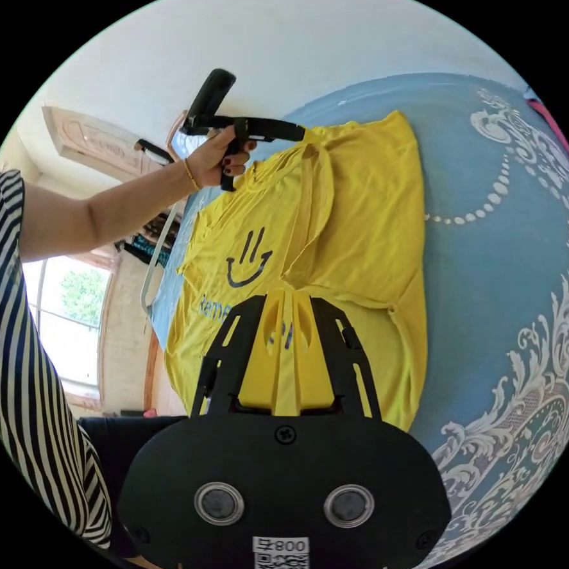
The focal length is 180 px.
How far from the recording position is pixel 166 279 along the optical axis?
78.6 centimetres

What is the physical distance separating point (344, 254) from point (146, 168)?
6.103 ft

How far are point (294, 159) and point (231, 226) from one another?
0.208 meters

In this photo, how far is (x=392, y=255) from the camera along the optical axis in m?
0.157

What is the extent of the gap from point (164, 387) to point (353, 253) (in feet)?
10.532

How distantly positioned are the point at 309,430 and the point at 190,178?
346mm

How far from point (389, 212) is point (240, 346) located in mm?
196

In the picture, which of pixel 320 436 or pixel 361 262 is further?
pixel 361 262

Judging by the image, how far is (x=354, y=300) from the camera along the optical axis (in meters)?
0.171

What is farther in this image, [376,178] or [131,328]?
[131,328]

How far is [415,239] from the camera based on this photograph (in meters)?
0.143

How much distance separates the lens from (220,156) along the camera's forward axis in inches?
9.33

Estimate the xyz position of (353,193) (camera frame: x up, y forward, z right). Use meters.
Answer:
(0.120, 0.209, 0.090)

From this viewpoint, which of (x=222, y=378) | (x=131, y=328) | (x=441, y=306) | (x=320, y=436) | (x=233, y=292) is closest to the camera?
(x=320, y=436)

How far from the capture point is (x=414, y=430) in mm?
96

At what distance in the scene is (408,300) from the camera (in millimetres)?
135

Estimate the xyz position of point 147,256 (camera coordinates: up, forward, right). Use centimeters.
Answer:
(39.8, 200.9, -185.1)

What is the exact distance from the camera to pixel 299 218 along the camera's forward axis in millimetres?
262

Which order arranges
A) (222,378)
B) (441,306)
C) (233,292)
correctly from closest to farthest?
(222,378) < (441,306) < (233,292)

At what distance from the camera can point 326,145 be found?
0.268 meters

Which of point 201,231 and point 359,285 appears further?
point 201,231

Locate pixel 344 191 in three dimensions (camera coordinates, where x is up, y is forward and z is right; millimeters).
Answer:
(128, 221, 81)

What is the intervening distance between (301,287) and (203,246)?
0.403 metres
